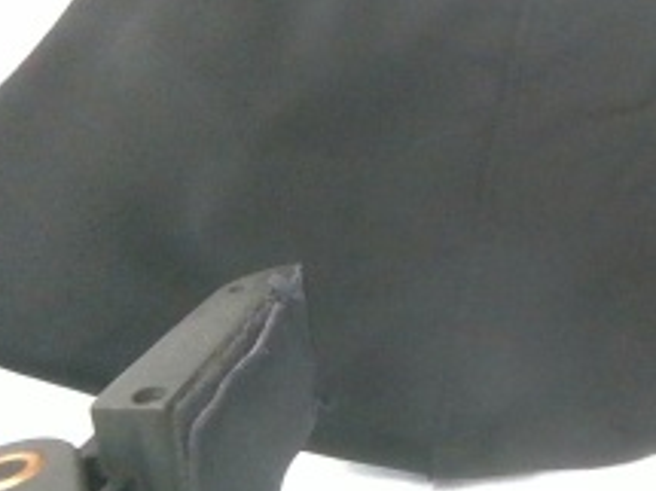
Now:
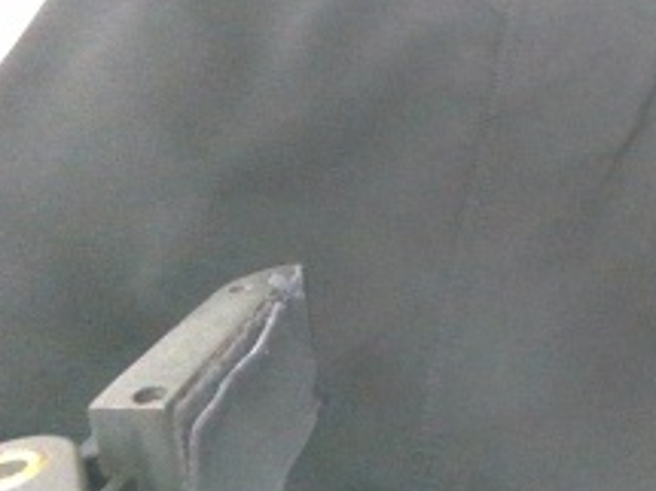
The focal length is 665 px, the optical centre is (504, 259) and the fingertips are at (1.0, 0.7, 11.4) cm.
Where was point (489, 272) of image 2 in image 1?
[506, 233]
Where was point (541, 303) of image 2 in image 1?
[553, 263]
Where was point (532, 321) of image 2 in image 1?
[547, 280]
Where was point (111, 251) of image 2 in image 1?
[153, 207]
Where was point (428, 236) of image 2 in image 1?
[451, 195]
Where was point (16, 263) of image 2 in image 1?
[61, 222]
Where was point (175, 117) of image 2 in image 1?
[216, 78]
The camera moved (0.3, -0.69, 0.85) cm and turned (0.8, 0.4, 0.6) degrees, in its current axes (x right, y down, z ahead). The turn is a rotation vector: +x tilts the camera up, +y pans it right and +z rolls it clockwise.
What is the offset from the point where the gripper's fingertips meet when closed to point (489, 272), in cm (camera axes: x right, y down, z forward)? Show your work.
In image 1: (506, 233)
Lens distortion: small
With the camera's turn undone = (506, 233) rotated by (-0.8, -0.4, -0.6) degrees = (501, 242)
Parallax in y = 242 − 272 = -30 px
Pixels from centre = 242 − 259 = -17 px
Depth = (focal length × move down − pixels from centre × move ahead) / parallax = (665 × (-0.69) − (-17) × 0.85) / (-30) = (-458.85 − (-14.45)) / (-30) = -444.4 / (-30) = 14.8 cm
Right of the camera = (x − centre x) × depth / focal length = (489 − 504) × 14.8 / 665 = -0.3 cm
Down from the camera = (y − centre y) × depth / focal length = (272 − 259) × 14.8 / 665 = 0.3 cm
From the fingertips = (right, down, depth) − fingertips = (-0.3, 0.3, 14.8) − (1.0, 0.7, 11.4) = (-1.3, -0.4, 3.4) cm
Is that point where the fingertips would close? no
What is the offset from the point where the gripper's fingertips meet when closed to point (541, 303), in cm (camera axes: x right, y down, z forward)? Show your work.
In image 1: (553, 263)
Lens distortion: small
With the camera's turn undone = (553, 263) rotated by (-0.8, -0.4, -0.6) degrees = (548, 272)
Parallax in y = 272 − 303 = -31 px
Pixels from centre = 272 − 259 = 13 px
Depth = (focal length × move down − pixels from centre × move ahead) / parallax = (665 × (-0.69) − 13 × 0.85) / (-31) = (-458.85 − 11.05) / (-31) = -469.9 / (-31) = 15.2 cm
Right of the camera = (x − centre x) × depth / focal length = (541 − 504) × 15.2 / 665 = 0.8 cm
Down from the camera = (y − centre y) × depth / focal length = (303 − 259) × 15.2 / 665 = 1.0 cm
From the fingertips = (right, down, depth) − fingertips = (0.8, 1.0, 15.2) − (1.0, 0.7, 11.4) = (-0.2, 0.3, 3.8) cm
Is that point where the fingertips would close? no
